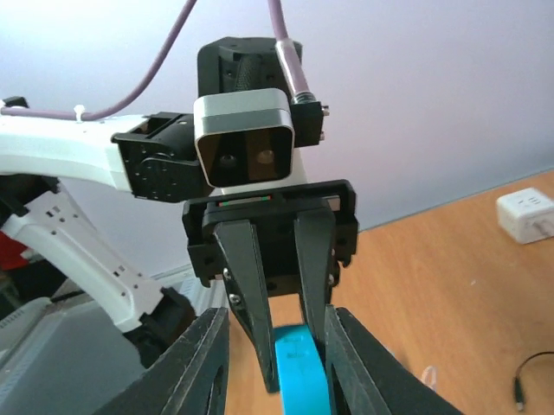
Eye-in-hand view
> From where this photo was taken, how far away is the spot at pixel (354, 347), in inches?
~2.7 inches
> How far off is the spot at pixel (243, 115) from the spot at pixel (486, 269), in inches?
~19.2 inches
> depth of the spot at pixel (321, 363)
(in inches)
~4.8 inches
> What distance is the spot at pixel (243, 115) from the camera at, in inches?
~5.6 inches
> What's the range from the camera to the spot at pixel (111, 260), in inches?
~16.8 inches
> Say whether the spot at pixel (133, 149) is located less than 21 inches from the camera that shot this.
Yes
